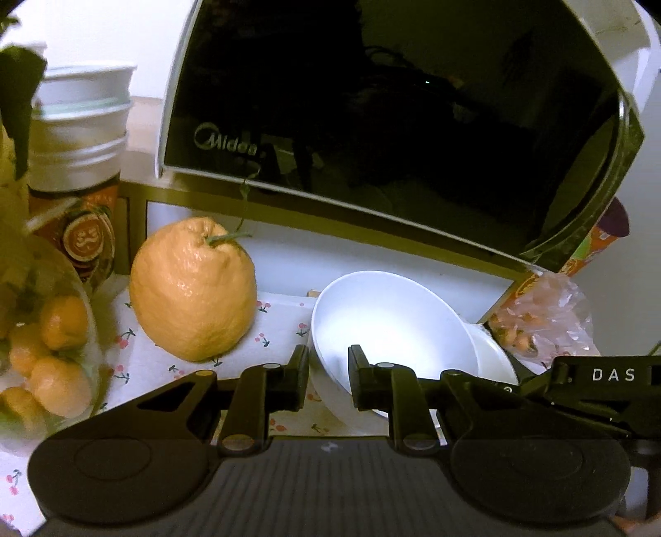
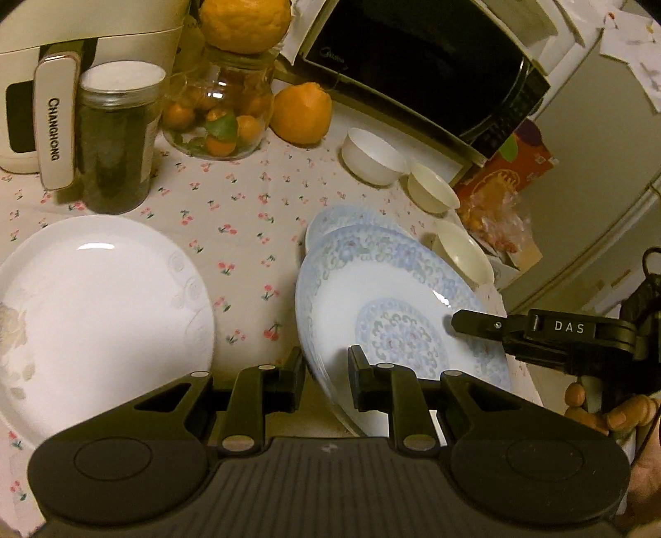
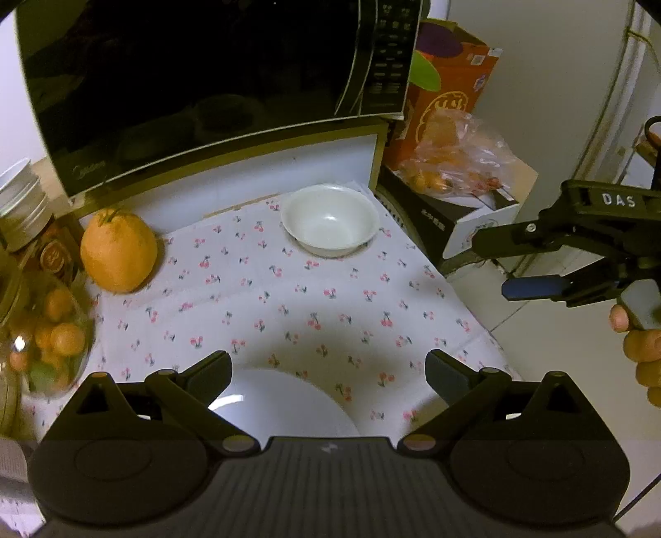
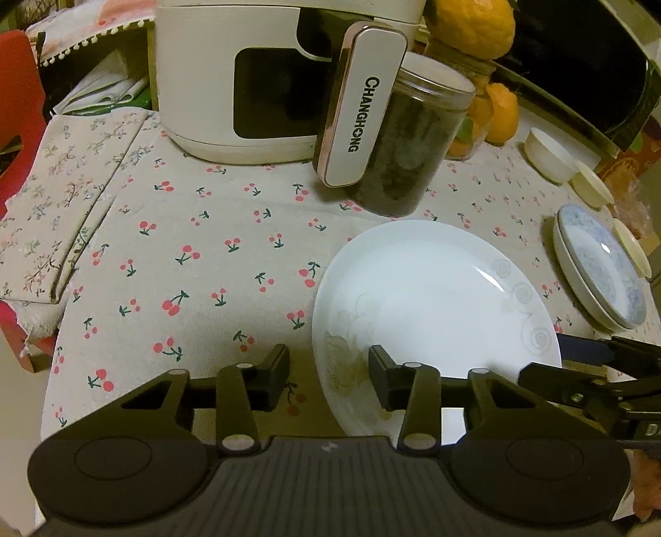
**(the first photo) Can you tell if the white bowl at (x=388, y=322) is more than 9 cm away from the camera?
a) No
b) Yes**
b

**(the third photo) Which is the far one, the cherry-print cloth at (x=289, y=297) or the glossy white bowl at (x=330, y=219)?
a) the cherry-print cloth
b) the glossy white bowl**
b

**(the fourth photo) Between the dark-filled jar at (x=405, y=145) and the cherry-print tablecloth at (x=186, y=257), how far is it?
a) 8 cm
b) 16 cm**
b

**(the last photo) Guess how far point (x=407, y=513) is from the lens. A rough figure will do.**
4 cm

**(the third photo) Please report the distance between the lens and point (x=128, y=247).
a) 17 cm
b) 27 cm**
b

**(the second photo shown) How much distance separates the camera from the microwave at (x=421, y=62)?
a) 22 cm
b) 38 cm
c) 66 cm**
b

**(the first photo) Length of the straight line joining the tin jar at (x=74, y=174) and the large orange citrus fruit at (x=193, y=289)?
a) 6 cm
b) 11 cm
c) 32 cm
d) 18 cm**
b

